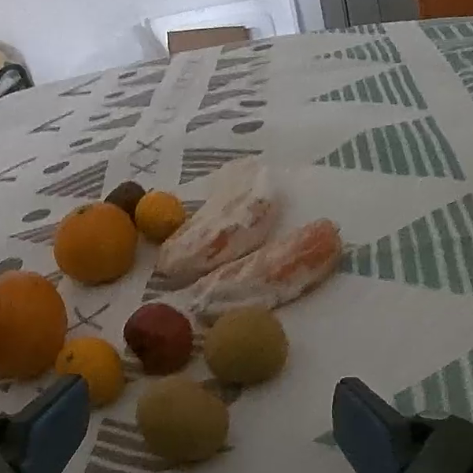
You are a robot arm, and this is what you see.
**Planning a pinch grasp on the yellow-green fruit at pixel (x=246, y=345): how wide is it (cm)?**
2.7

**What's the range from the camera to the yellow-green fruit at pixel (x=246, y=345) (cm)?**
18.8

